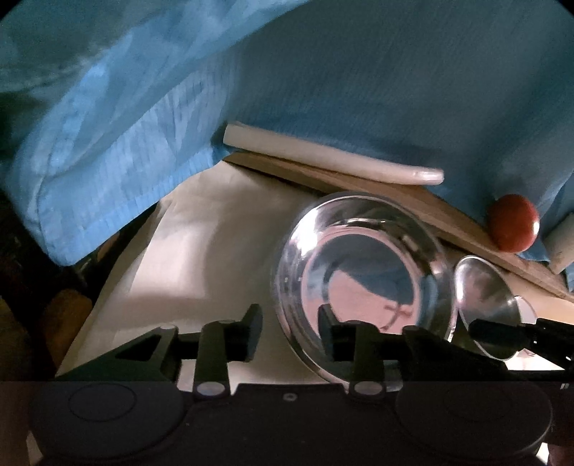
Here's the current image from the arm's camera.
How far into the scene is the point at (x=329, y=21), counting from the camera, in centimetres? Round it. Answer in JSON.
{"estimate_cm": 15}

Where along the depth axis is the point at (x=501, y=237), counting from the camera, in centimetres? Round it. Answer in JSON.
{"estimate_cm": 26}

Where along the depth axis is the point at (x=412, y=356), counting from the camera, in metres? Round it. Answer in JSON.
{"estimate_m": 0.07}

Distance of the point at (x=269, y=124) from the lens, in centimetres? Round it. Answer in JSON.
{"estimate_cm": 23}

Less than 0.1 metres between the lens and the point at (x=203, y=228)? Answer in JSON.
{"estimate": false}

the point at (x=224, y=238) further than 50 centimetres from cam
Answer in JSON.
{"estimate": false}

